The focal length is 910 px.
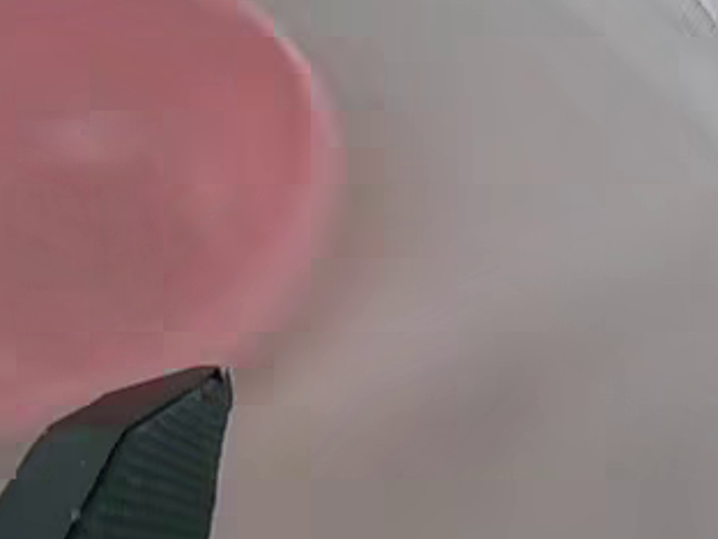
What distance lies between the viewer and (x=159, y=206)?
261mm

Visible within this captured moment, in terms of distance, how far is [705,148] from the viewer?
0.288 m

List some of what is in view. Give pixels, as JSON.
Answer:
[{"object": "pink bowl", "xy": [19, 180]}]

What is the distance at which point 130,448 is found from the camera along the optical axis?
0.077 metres

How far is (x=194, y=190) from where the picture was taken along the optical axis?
0.861 feet

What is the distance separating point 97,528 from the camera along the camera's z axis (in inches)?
2.76

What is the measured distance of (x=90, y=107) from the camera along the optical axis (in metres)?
0.268

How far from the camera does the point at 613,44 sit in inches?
12.21

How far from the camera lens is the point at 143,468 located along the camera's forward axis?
3.15 inches
